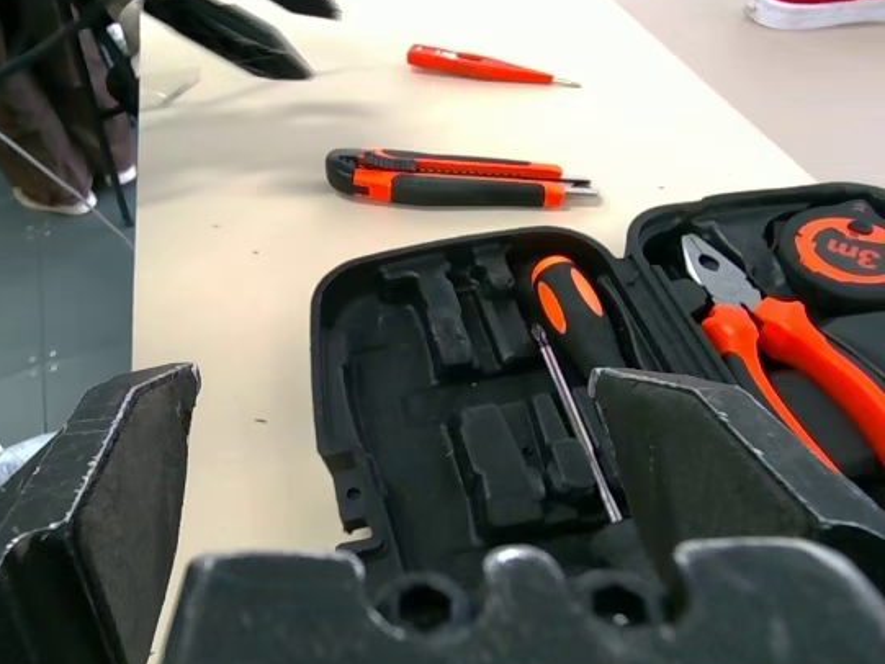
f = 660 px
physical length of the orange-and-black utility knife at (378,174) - 15 cm
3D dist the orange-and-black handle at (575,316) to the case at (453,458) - 8 cm
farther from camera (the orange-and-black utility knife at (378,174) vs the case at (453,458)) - the orange-and-black utility knife
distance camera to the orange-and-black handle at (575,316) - 27 cm
